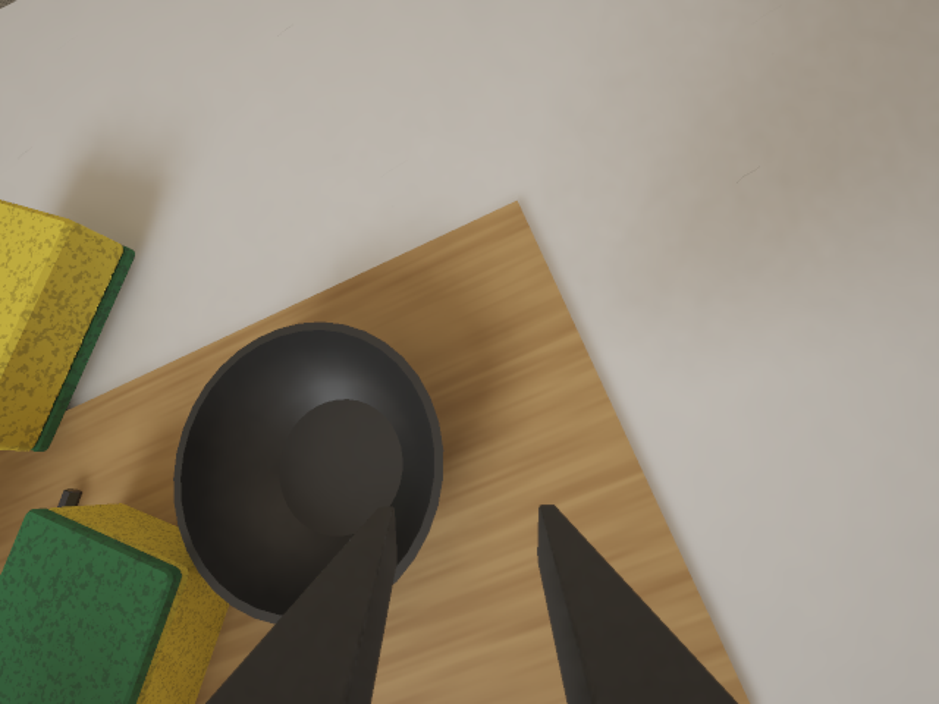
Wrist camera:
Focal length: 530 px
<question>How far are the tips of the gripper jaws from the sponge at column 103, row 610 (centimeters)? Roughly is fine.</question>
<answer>14 centimeters</answer>
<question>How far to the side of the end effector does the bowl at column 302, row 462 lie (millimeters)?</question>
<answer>64 millimeters to the left</answer>
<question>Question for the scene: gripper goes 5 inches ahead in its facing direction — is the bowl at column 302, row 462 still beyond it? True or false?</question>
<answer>false</answer>
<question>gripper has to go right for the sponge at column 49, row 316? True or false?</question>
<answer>false</answer>
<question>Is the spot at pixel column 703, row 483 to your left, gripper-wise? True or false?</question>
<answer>false</answer>
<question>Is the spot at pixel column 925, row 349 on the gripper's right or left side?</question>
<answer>right</answer>
